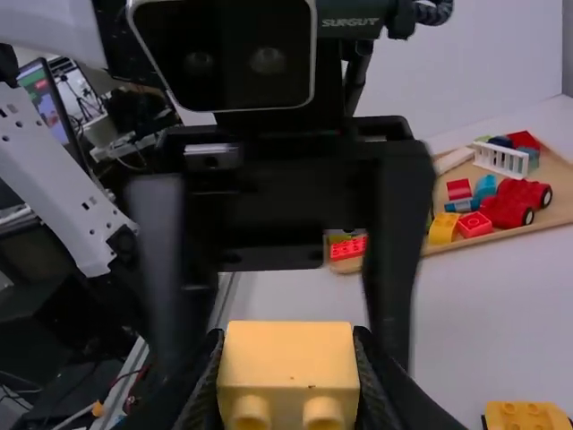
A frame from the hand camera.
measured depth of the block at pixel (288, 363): 8 cm
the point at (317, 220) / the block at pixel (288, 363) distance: 7 cm
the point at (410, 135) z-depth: 13 cm
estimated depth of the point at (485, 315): 38 cm
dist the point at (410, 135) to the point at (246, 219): 7 cm
